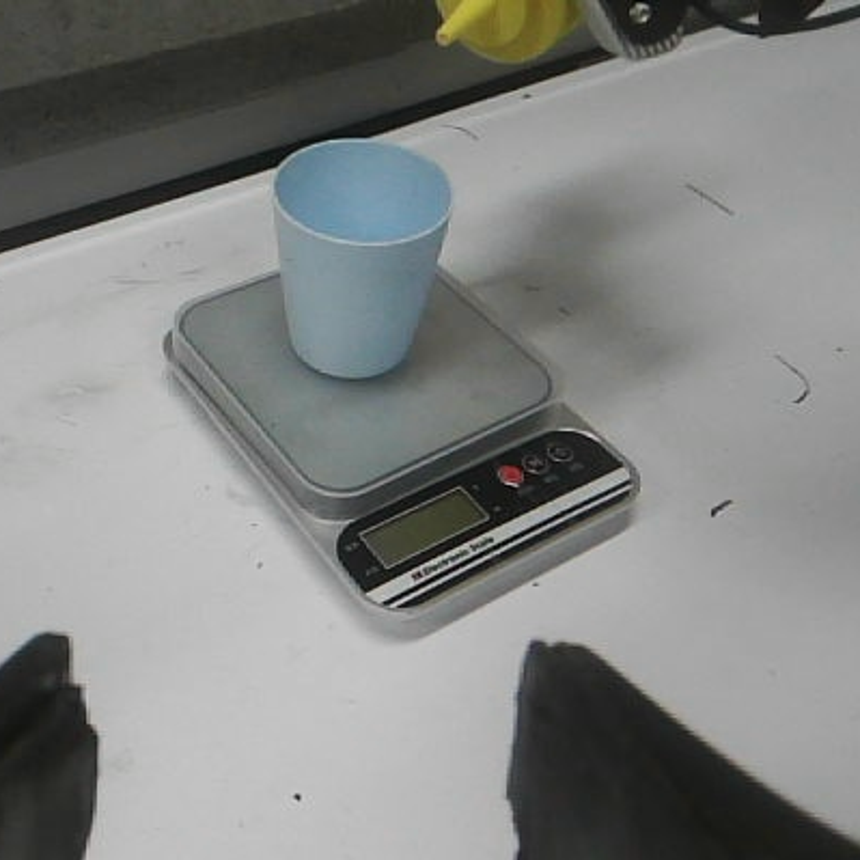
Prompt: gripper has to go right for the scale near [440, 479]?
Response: yes

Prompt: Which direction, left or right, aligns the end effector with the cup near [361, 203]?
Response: right

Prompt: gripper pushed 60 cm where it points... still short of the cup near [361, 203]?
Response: no

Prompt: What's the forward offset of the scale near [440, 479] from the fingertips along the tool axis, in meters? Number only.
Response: 0.329

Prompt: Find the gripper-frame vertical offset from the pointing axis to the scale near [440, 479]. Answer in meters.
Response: 0.091 down

